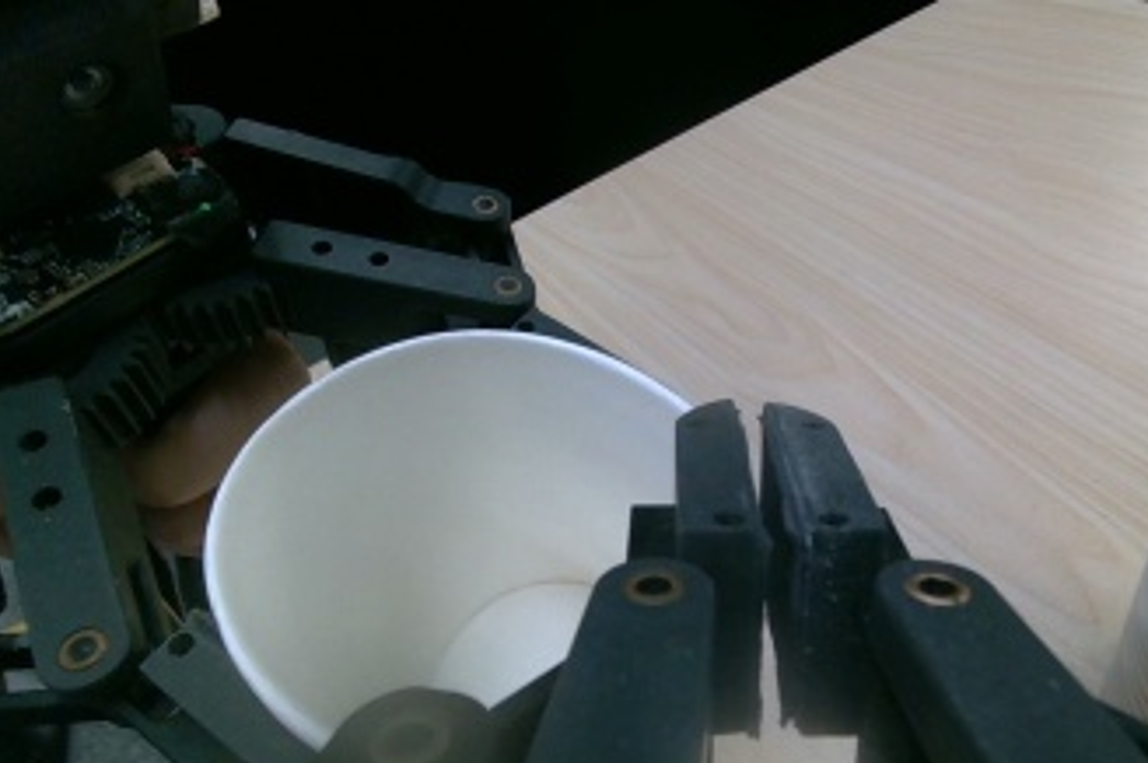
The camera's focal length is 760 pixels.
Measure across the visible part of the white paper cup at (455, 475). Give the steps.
Real size ≈ 5.7 cm
Endpoints: (285, 724), (549, 340)
Apparent size = √((549 - 285)² + (724 - 340)²) = 466 px
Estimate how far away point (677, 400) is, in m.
0.105
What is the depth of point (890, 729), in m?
0.073
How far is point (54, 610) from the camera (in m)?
0.094
